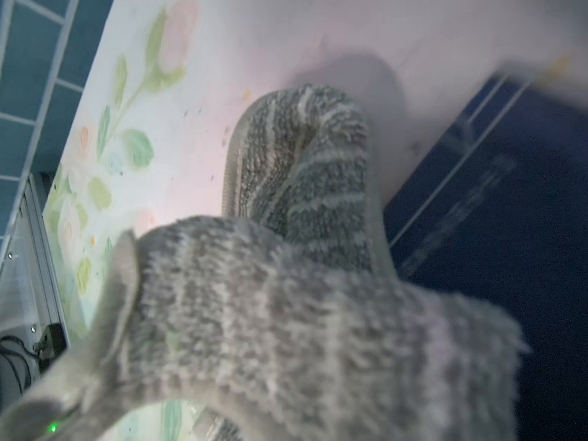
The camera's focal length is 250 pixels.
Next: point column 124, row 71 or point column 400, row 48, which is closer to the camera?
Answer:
point column 400, row 48
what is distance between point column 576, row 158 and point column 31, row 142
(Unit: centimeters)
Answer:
46
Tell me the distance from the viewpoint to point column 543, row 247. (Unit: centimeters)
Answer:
7
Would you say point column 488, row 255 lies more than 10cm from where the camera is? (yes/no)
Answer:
No
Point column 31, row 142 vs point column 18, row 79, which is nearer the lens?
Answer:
point column 18, row 79
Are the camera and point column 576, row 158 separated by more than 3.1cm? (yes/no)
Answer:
Yes
